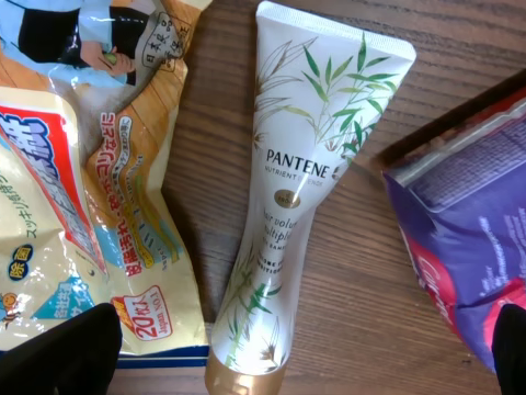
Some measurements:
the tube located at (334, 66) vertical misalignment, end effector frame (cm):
5.5 up
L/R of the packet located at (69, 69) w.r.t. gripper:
left
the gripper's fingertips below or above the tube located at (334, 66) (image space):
below
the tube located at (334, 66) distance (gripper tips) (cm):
11.8
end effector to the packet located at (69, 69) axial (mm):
72
